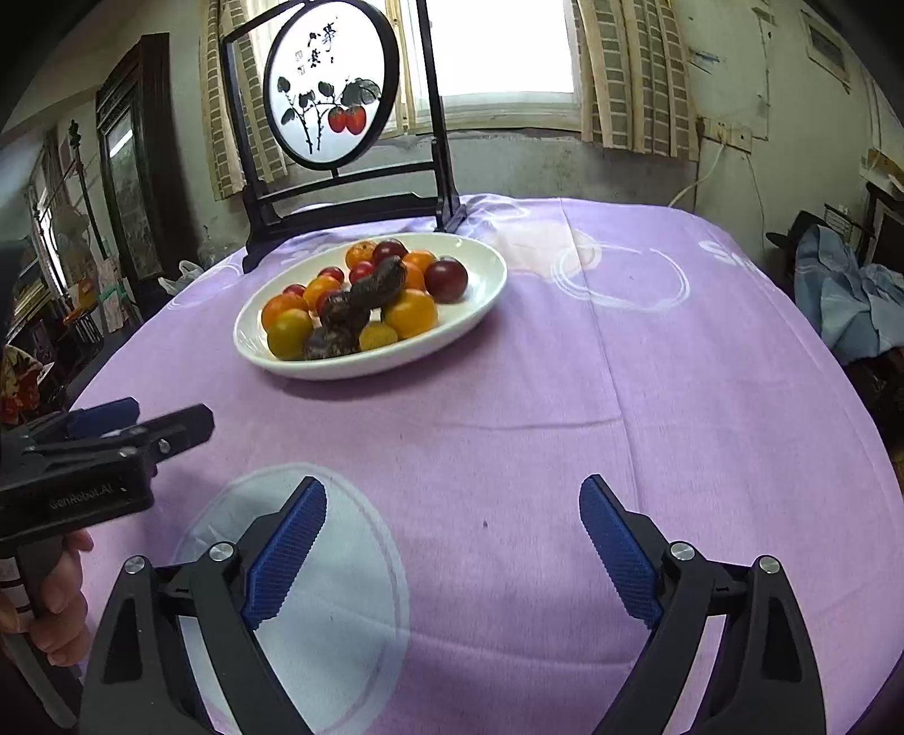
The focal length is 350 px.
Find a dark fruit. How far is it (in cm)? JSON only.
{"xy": [444, 276], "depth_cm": 28.4}
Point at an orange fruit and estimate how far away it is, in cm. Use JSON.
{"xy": [283, 302], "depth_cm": 26.4}
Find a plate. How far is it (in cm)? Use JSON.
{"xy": [487, 271], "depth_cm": 31.0}
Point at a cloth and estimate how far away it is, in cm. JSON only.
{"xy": [453, 601], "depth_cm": 13.1}
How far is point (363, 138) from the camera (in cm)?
36.8
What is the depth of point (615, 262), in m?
0.329
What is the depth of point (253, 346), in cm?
25.8
